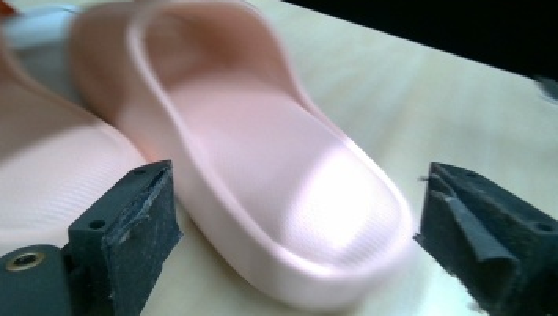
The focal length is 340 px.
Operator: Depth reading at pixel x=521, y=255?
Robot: Looks like 6.7 cm.
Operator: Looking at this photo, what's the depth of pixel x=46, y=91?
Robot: 17.9 cm.
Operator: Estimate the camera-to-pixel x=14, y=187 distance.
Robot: About 13.0 cm from the camera.
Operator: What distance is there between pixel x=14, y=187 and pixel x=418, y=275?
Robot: Approximately 18.7 cm.
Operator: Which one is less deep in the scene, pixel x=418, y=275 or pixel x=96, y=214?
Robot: pixel x=96, y=214
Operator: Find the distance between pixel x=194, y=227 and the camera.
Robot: Pixel x=194, y=227 sits about 17.7 cm away.
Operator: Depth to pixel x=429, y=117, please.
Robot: Approximately 28.9 cm.
